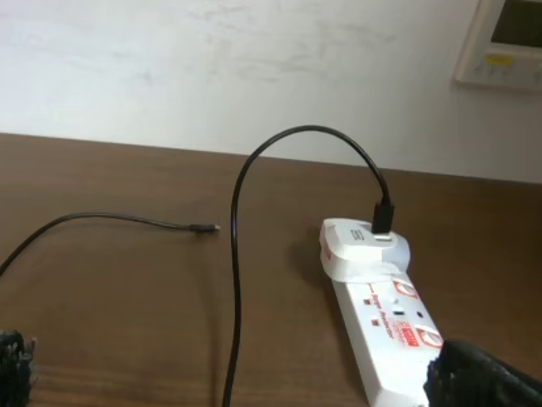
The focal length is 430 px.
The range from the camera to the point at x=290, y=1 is 53.2 cm.
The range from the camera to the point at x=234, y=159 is 61.2 cm.
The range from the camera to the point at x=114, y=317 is 31.9 cm.
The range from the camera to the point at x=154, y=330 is 31.6 cm.
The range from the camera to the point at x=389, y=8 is 54.9 cm.
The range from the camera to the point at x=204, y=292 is 36.1 cm.
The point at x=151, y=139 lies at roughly 60.3 cm from the camera.
